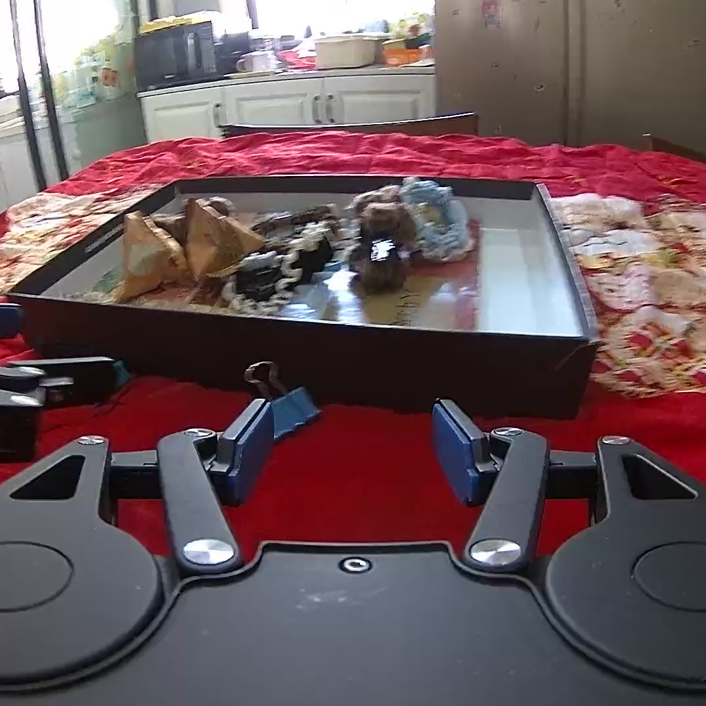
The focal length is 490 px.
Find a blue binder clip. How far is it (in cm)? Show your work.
Location: (293, 406)
Opposite edges: (259, 362), (298, 428)
Apparent span = √((298 - 259)² + (428 - 362)²) = 77 px
True span ≈ 3.3 cm
Depth = focal length · true span / apparent span = 490 · 3.3 / 77 = 21.0 cm
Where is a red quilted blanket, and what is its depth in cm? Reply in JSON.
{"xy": [326, 483], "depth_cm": 17.2}
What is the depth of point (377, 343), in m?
0.19
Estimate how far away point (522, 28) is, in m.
1.18
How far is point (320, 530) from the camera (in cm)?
15.4
